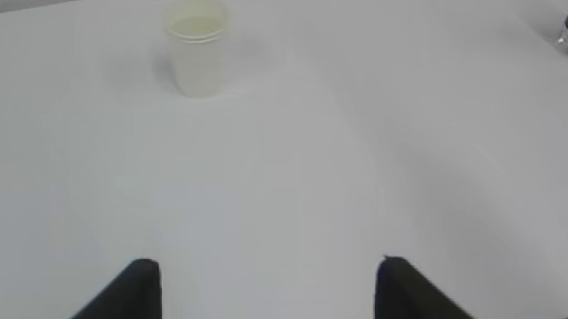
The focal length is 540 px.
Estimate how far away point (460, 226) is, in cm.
45.5
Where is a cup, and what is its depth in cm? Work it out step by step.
Pixel: (195, 21)
Endpoints: (171, 48), (224, 48)
Span in the image = 224 - 171 = 53 px
Actual span ≈ 5.1 cm
Depth = focal length × actual span / span in the image = 540 × 5.1 / 53 = 52.0 cm
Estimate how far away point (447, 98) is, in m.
0.567
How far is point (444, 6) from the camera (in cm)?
68.5
